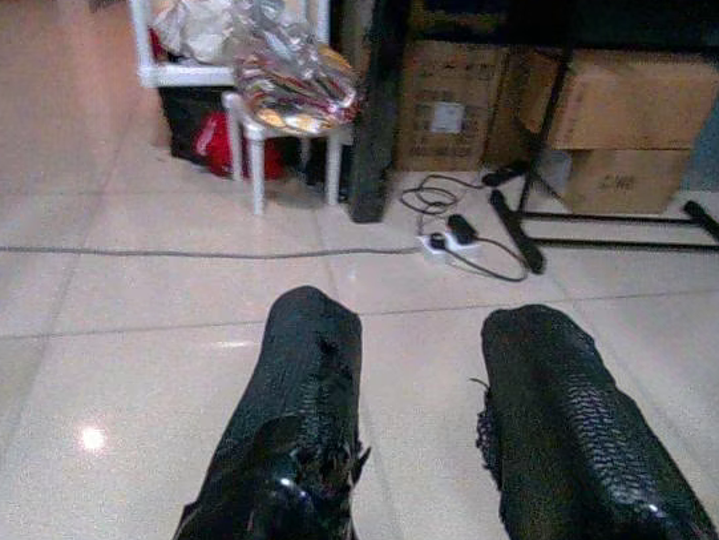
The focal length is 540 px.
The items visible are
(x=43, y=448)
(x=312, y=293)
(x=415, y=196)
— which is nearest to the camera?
(x=312, y=293)

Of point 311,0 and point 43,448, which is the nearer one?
point 43,448

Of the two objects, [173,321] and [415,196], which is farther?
[415,196]

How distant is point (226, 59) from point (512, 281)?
95.4cm

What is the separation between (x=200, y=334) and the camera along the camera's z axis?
1039 mm

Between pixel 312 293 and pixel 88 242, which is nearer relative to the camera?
pixel 312 293

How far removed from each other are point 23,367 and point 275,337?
1.060 metres

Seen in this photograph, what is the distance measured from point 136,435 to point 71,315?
0.328 metres

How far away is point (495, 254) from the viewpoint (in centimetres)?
131.5

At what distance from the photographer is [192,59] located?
1.495m

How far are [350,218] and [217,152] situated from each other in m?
0.404

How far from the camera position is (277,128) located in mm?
1224

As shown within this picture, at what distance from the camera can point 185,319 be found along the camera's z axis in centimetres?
107.0

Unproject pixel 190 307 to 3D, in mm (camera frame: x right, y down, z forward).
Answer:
(-335, 76, 1098)

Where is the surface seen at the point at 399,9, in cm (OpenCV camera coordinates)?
(8.4, -53.9, 112.7)

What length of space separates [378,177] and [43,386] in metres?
0.823

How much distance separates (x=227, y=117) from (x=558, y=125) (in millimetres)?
861

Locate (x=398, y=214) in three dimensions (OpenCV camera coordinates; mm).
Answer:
(103, -144, 1433)

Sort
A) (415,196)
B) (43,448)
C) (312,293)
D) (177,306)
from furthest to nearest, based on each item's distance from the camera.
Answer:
(415,196) → (177,306) → (43,448) → (312,293)

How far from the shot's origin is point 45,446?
85.3 centimetres

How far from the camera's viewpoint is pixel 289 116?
1223 millimetres

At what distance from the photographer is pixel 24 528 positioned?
755 mm

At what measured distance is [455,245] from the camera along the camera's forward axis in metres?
1.265
